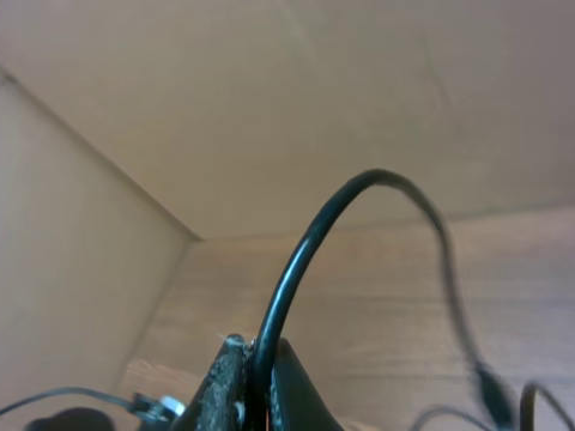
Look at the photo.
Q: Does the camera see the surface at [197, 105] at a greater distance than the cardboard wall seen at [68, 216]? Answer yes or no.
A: No
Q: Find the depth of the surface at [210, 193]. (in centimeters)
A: 94.4
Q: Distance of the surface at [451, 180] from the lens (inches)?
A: 25.5
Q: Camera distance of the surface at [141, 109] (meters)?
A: 0.768
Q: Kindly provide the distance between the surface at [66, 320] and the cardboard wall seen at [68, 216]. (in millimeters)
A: 260
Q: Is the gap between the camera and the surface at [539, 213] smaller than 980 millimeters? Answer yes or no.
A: Yes
